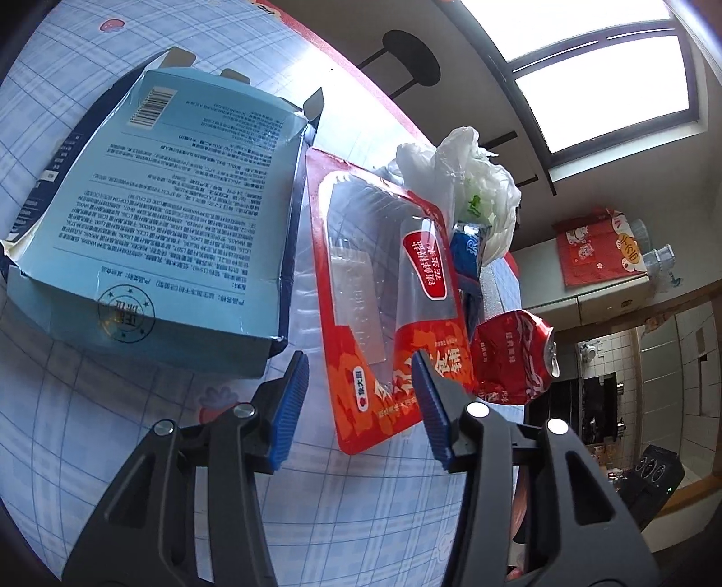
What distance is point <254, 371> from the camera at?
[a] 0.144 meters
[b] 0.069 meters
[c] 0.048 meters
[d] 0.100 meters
d
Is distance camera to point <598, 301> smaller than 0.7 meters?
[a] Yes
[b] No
b
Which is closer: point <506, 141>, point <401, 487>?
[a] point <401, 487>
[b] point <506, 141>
a
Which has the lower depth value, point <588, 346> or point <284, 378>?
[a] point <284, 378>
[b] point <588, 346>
a
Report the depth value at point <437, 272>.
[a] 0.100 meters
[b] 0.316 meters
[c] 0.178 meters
c
